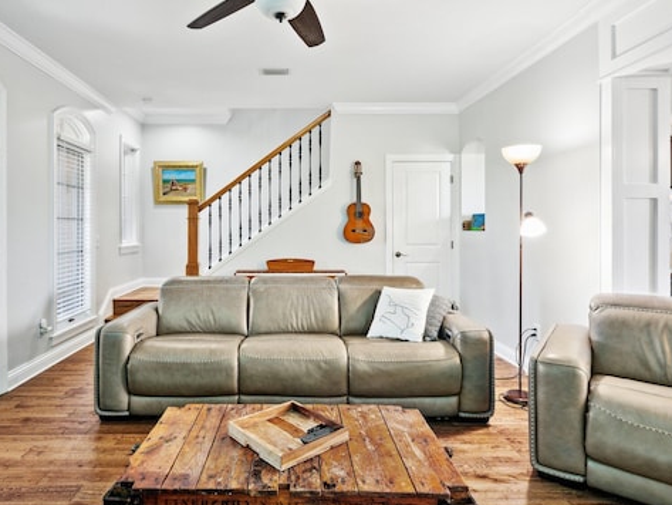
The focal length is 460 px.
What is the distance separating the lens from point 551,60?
366 centimetres

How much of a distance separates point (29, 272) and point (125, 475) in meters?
2.87

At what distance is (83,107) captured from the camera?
4.54m

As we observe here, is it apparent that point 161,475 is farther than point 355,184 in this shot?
No

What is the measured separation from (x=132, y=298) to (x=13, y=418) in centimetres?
194

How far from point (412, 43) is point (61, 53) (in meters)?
2.91

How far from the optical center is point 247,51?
3.77 meters

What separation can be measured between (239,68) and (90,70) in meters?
1.40

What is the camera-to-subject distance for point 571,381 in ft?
7.45

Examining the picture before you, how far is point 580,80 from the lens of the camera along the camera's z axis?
332cm

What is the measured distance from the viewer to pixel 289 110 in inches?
251

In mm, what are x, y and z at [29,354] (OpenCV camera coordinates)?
(-2551, 848, 3698)

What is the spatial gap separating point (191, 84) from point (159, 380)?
126 inches

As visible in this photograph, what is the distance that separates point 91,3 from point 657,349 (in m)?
3.87

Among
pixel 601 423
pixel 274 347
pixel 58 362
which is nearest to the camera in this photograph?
pixel 601 423

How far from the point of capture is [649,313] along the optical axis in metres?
2.59

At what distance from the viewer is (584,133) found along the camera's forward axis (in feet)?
10.8

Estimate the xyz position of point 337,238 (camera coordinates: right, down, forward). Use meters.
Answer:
(0.00, -0.17, 5.52)

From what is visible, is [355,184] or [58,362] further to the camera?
[355,184]

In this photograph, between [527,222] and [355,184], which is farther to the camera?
[355,184]

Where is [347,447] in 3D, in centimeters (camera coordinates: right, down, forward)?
(4, 74, 180)

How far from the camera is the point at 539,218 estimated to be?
389 centimetres

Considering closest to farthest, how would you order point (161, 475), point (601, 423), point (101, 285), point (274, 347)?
point (161, 475) → point (601, 423) → point (274, 347) → point (101, 285)
